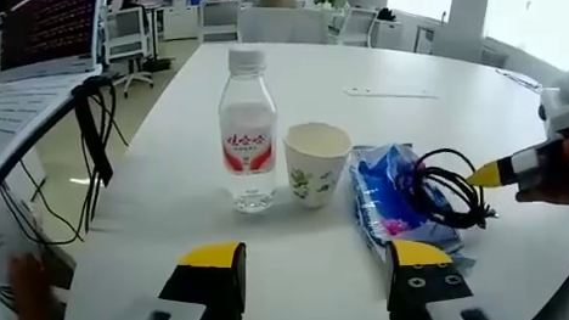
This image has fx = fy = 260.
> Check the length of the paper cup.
Best guess, 10 centimetres.
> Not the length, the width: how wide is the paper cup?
Approximately 6 centimetres.
